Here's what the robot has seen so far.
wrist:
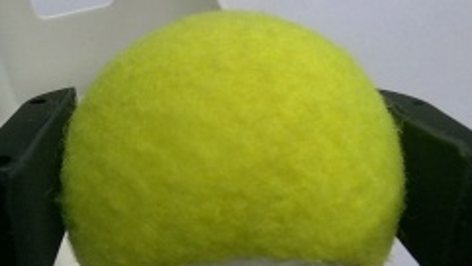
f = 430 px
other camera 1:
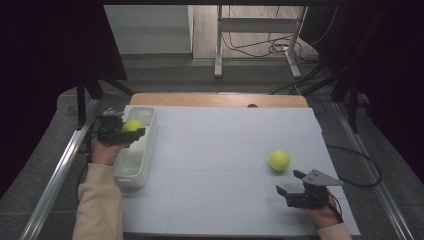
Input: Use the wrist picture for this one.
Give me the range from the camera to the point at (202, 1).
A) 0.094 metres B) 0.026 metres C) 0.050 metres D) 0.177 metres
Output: D)
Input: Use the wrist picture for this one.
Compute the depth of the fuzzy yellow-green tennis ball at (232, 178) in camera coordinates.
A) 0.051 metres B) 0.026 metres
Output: A)
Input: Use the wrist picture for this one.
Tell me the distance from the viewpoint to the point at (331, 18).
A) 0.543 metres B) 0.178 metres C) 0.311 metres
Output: C)
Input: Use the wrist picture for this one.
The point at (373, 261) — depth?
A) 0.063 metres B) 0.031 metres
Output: A)
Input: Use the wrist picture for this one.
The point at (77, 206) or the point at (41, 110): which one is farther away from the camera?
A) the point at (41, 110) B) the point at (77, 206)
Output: A)
